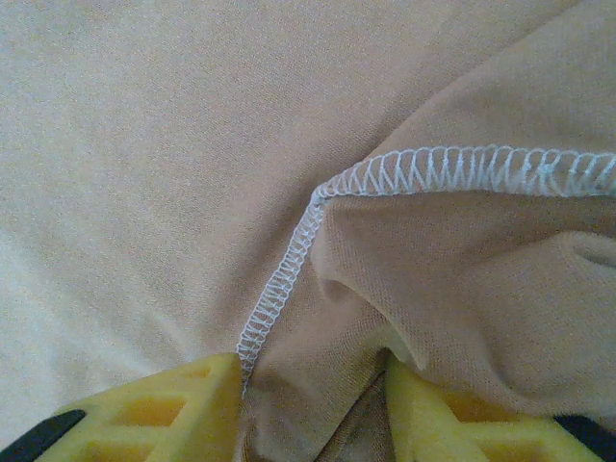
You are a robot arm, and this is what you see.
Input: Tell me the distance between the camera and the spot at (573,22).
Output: That's 2.7 in.
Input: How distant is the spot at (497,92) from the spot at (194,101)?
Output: Somewhere around 2.8 in.
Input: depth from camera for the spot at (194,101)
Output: Around 3.9 in.
